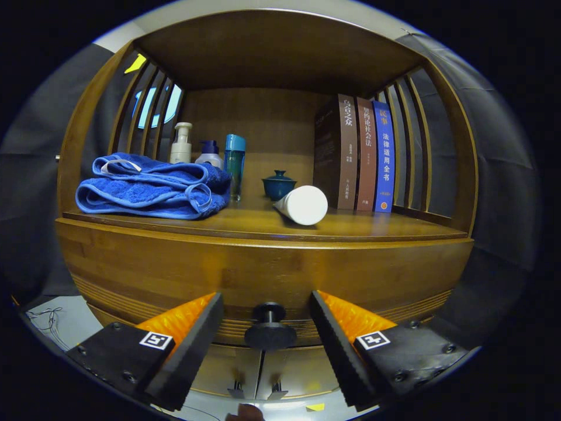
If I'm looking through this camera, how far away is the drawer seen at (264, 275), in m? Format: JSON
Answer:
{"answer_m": 0.130}
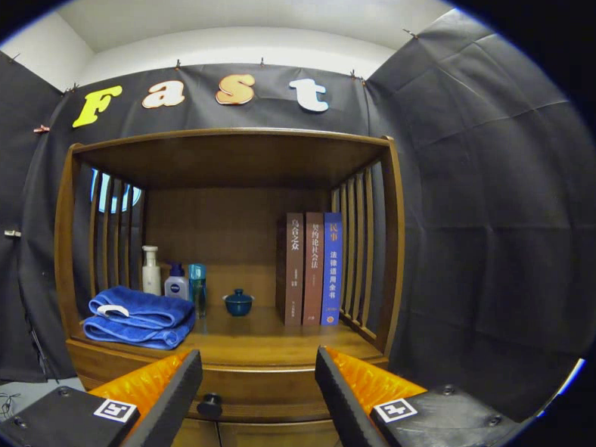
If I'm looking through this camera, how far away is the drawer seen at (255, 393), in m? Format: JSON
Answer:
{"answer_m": 0.265}
